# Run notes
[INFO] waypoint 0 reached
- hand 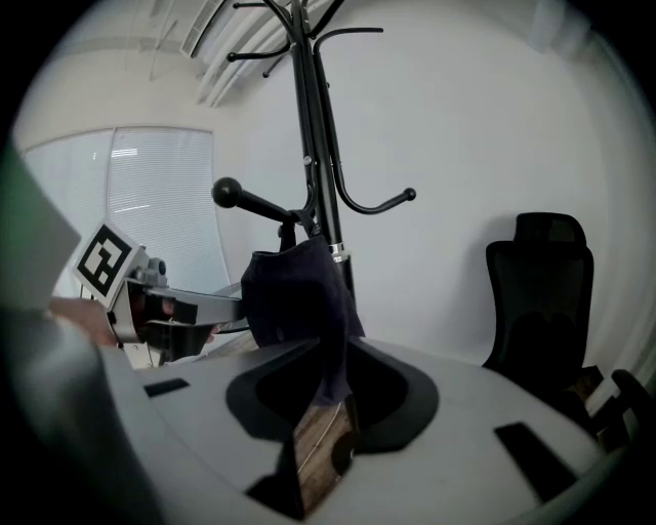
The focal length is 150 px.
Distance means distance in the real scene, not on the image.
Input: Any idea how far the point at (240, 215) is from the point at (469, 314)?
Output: Around 201 cm.
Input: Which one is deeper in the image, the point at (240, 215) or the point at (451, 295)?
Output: The point at (240, 215).
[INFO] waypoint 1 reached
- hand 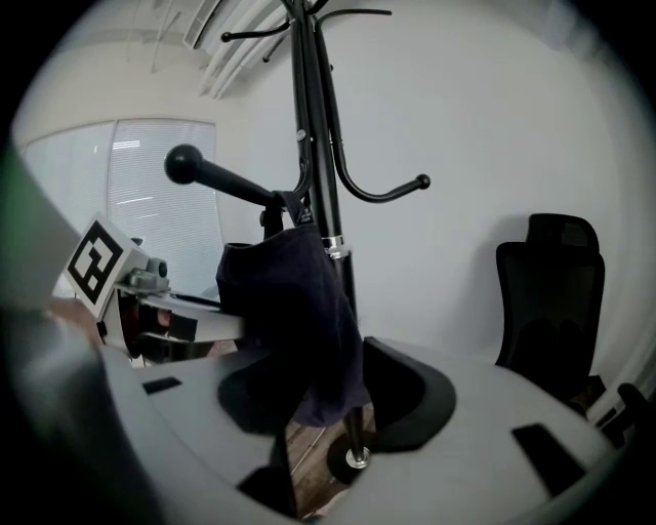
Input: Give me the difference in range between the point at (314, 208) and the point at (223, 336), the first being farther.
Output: Around 5 cm.
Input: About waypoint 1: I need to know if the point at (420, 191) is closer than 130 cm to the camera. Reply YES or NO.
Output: YES.
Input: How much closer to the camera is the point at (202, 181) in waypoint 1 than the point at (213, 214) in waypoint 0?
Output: 131 cm.
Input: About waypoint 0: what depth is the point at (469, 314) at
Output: Around 60 cm.
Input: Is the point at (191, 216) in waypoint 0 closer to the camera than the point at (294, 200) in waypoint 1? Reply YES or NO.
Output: NO.
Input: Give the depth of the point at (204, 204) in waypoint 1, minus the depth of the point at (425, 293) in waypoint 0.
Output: 55 cm.
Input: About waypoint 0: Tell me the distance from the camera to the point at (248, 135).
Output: Around 125 cm.
